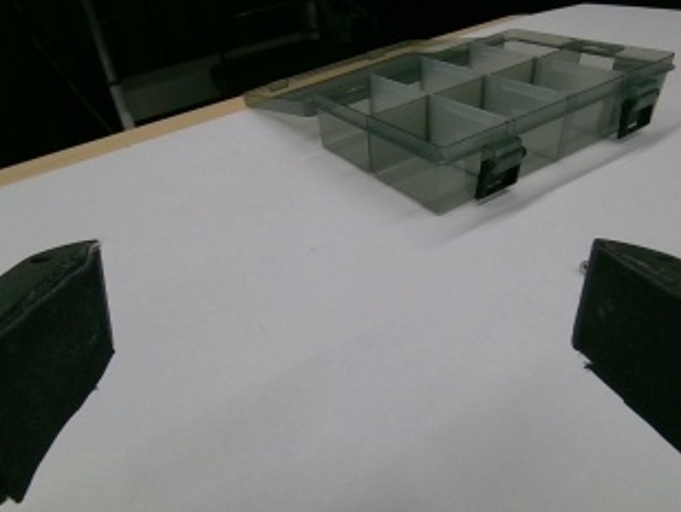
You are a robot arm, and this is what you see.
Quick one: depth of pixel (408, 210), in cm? 27.4 cm.
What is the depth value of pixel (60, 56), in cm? 148.0 cm.
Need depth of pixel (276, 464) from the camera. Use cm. 15.7 cm.
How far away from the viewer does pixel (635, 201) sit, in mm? 262 mm.
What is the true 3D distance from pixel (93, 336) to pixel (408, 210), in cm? 21.3 cm.
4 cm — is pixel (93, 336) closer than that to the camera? No.
